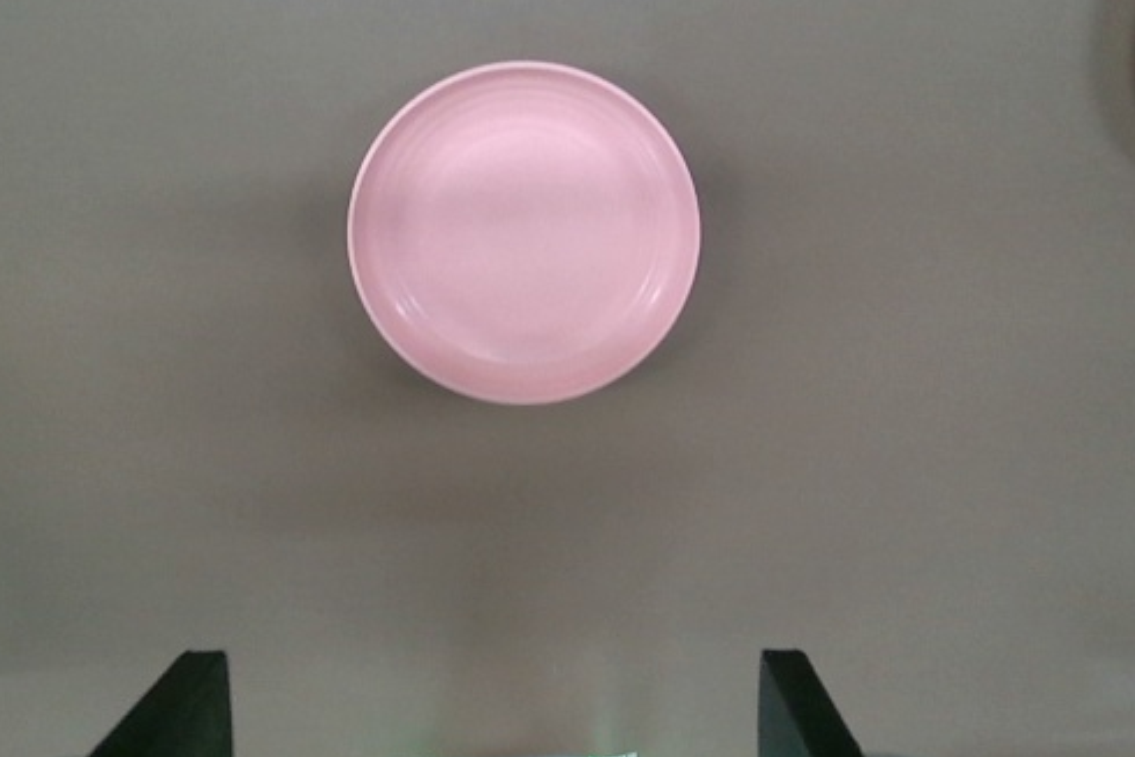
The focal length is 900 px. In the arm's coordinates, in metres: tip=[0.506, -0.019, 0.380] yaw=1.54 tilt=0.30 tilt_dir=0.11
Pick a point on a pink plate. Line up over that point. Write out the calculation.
Pink plate: pixel (524, 228)
Going straight down, the gripper lands at: (504, 189)
Offset right in the image ~ 0.012 m
Offset up in the image ~ -0.023 m
Image right, in the arm's axes = (cos(yaw), sin(yaw)) = (cos(1.54), sin(1.54)) = (0.031, 1.000)
Image up, in the arm's axes = (-sin(yaw), cos(yaw)) = (-1.000, 0.031)
Move = offset right * image right + offset up * image up = 0.012 * (0.031, 1.000) + (-0.023) * (-1.000, 0.031) = (0.023, 0.011) m
Goal = tip + move = (0.506, -0.019) + (0.023, 0.011) = (0.529, -0.008) m
Length of the move = sqrt(0.023**2 + 0.011**2) = 0.025 m
Lined up before the move (within 0.02 m)? 0.025 >= 0.02, so no
